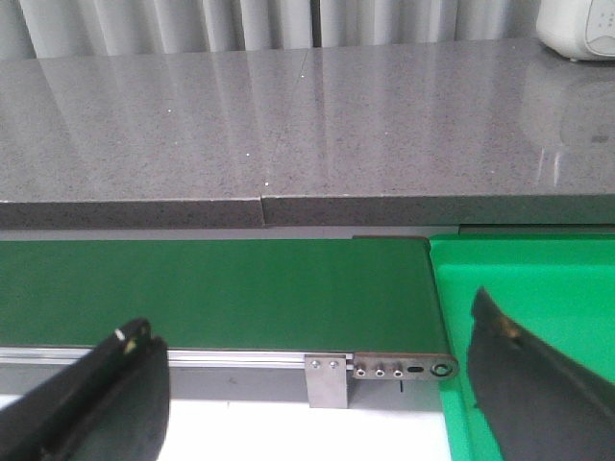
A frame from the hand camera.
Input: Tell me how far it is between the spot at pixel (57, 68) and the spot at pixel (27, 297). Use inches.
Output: Roughly 29.3 in in a straight line.
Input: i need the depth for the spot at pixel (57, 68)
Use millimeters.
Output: I'd estimate 1024 mm.
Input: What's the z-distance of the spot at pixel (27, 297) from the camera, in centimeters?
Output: Maybe 45.4 cm.
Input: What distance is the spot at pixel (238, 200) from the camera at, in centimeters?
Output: The depth is 53.1 cm.
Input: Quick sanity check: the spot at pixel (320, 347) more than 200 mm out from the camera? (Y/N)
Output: Y.
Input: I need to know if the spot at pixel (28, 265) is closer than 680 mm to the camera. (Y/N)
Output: Y.
